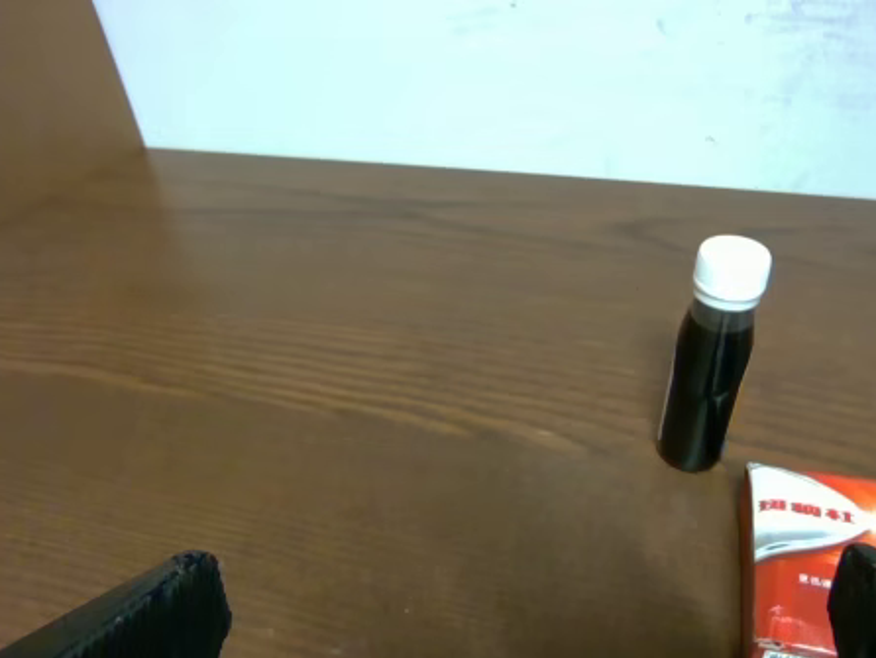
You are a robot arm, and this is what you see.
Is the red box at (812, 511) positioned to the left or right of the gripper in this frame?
right
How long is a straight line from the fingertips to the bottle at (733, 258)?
194 millimeters
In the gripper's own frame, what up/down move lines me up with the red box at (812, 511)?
down 98 millimeters
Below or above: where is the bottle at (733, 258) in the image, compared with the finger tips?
above
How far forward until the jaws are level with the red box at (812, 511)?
133 millimeters
